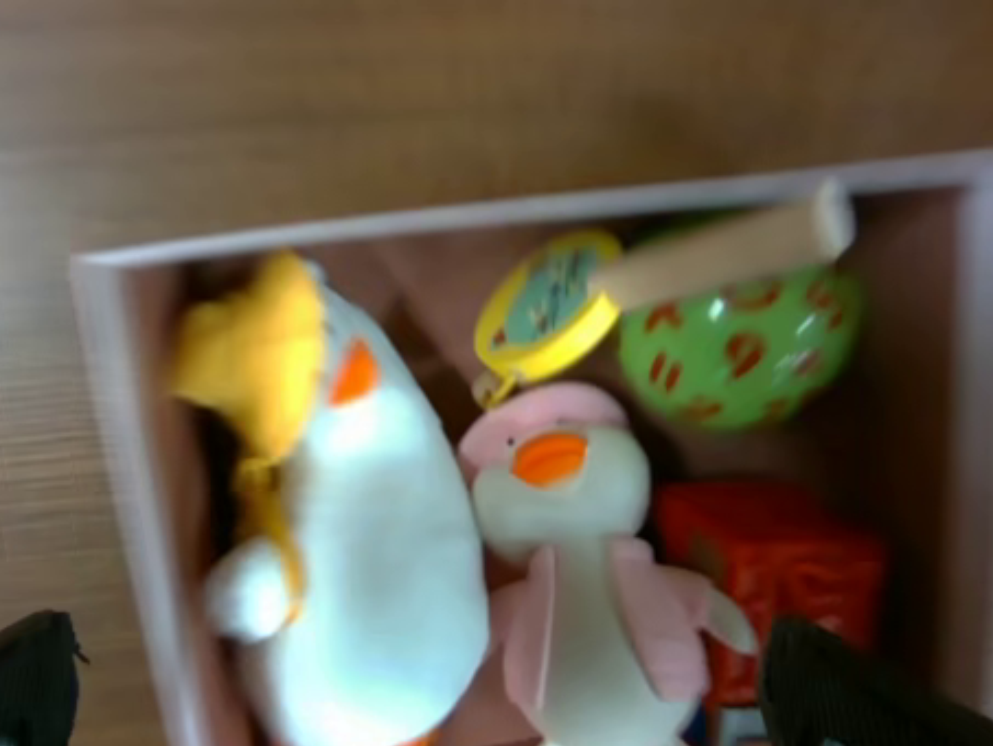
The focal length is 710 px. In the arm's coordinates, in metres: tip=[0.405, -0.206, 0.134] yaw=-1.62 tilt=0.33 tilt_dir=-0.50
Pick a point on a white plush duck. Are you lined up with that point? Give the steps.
White plush duck: at (345, 593)
Where the gripper would land: (369, 474)
Offset right in the image ≈ -0.007 m
Offset up in the image ≈ -0.026 m
Image right, in the arm's axes = (cos(yaw), sin(yaw)) = (cos(-1.62), sin(-1.62)) = (-0.049, -0.999)
Image up, in the arm's axes = (-sin(yaw), cos(yaw)) = (0.999, -0.049)
Move = offset right × image right + offset up × image up = -0.007 × (-0.049, -0.999) + (-0.026) × (0.999, -0.049) = (-0.026, 0.008) m
New position = tip + move = (0.405, -0.206) + (-0.026, 0.008) = (0.379, -0.198) m
Length of the move = √((-0.026)² + 0.008²) = 0.027 m
Lined up (within 0.02 m)? 0.027 ≥ 0.02, so no
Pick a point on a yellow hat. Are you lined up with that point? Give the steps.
Yellow hat: at (248, 371)
Where the gripper would land: (369, 474)
Offset right in the image ≈ -0.029 m
Offset up in the image ≈ 0.027 m
Image right, in the arm's axes = (cos(yaw), sin(yaw)) = (cos(-1.62), sin(-1.62)) = (-0.049, -0.999)
Image up, in the arm's axes = (-sin(yaw), cos(yaw)) = (0.999, -0.049)
Move = offset right × image right + offset up × image up = -0.029 × (-0.049, -0.999) + 0.027 × (0.999, -0.049) = (0.028, 0.028) m
New position = tip + move = (0.405, -0.206) + (0.028, 0.028) = (0.433, -0.178) m
Length of the move = √(0.028² + 0.028²) = 0.040 m
Lined up (within 0.02 m)? 0.040 ≥ 0.02, so no
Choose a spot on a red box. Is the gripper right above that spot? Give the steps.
Red box: at (750, 529)
Where the gripper would land: (369, 474)
Offset right in the image ≈ 0.103 m
Offset up in the image ≈ -0.017 m
Image right, in the arm's axes = (cos(yaw), sin(yaw)) = (cos(-1.62), sin(-1.62)) = (-0.049, -0.999)
Image up, in the arm's axes = (-sin(yaw), cos(yaw)) = (0.999, -0.049)
Move = offset right × image right + offset up × image up = 0.103 × (-0.049, -0.999) + (-0.017) × (0.999, -0.049) = (-0.022, -0.102) m
New position = tip + move = (0.405, -0.206) + (-0.022, -0.102) = (0.383, -0.308) m
Length of the move = √((-0.022)² + (-0.102)²) = 0.104 m
Lined up (within 0.02 m)? 0.104 ≥ 0.02, so no
